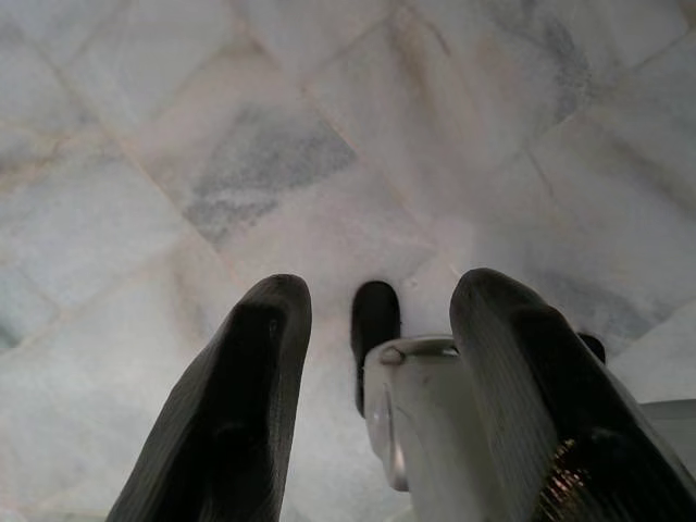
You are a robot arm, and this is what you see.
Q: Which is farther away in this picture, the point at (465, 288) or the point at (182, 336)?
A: The point at (182, 336).
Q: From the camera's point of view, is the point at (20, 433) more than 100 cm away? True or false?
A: False.
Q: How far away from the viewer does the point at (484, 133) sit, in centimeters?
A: 65.1 cm.
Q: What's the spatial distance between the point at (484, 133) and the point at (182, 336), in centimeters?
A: 53.7 cm.
